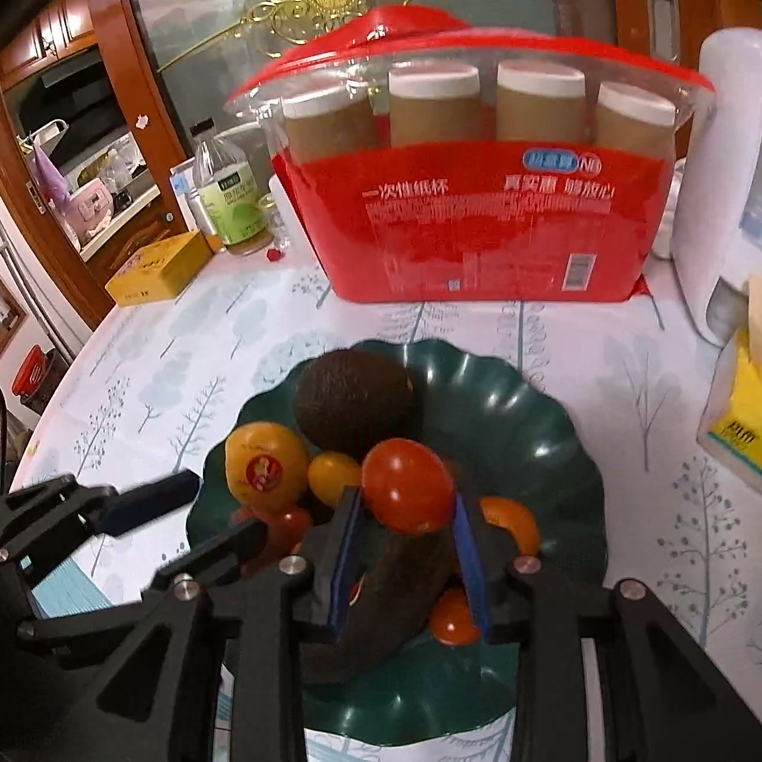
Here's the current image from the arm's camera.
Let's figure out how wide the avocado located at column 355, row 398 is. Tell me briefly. Approximately 2.8 inches.
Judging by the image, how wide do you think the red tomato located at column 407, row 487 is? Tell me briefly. About 1.2 inches across.
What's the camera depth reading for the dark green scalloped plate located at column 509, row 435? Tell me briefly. 8.1 inches or so.
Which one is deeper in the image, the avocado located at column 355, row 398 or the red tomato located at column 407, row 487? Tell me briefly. The avocado.
